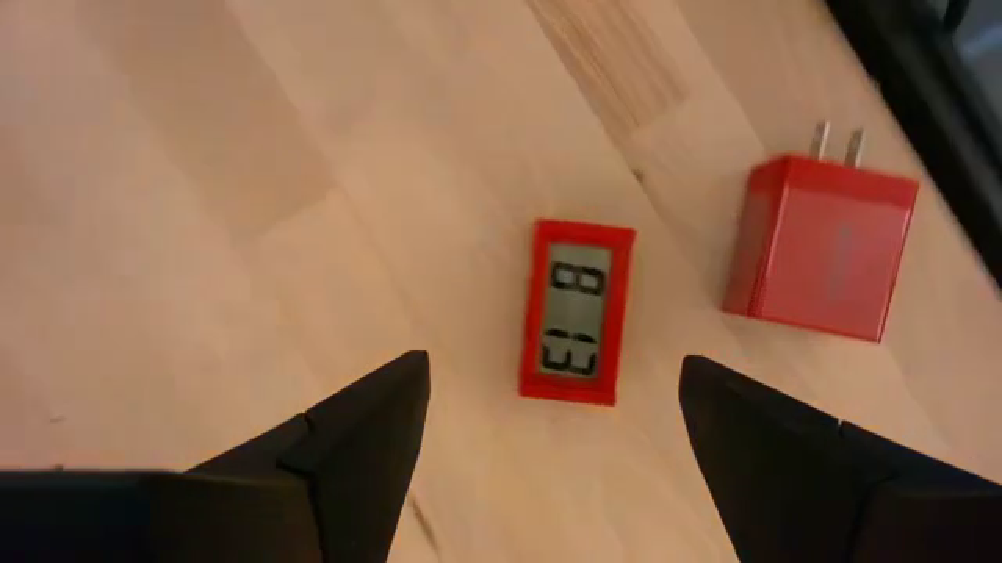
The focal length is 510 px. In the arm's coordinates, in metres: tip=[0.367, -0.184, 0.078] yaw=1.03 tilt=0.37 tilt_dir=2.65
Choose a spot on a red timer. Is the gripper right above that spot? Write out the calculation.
Red timer: at (578, 310)
Spot straight below the gripper: (539, 345)
Gap right in the picture ≈ 0.013 m
Gap up in the picture ≈ 0.013 m
Picture right, in the arm's axes = (cos(yaw), sin(yaw)) = (cos(1.03), sin(1.03)) = (0.515, 0.857)
Picture up, in the arm's axes = (-sin(yaw), cos(yaw)) = (-0.857, 0.515)
Move = gap right * picture right + gap up * picture up = 0.013 * (0.515, 0.857) + 0.013 * (-0.857, 0.515) = (-0.004, 0.018) m
Target = tip + move = (0.367, -0.184) + (-0.004, 0.018) = (0.363, -0.166) m
Length of the move = sqrt((-0.004)^2 + 0.018^2) = 0.018 m
Lined up (within 0.02 m)? 0.018 < 0.02, so yes
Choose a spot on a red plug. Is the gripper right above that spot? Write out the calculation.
Red plug: at (822, 247)
Spot straight below the gripper: (539, 345)
Gap right in the picture ≈ 0.089 m
Gap up in the picture ≈ 0.032 m
Picture right, in the arm's axes = (cos(yaw), sin(yaw)) = (cos(1.03), sin(1.03)) = (0.515, 0.857)
Picture up, in the arm's axes = (-sin(yaw), cos(yaw)) = (-0.857, 0.515)
Move = gap right * picture right + gap up * picture up = 0.089 * (0.515, 0.857) + 0.032 * (-0.857, 0.515) = (0.018, 0.093) m
Target = tip + move = (0.367, -0.184) + (0.018, 0.093) = (0.385, -0.091) m
Length of the move = sqrt(0.018^2 + 0.093^2) = 0.095 m
Lined up (within 0.02 m)? 0.095 >= 0.02, so no
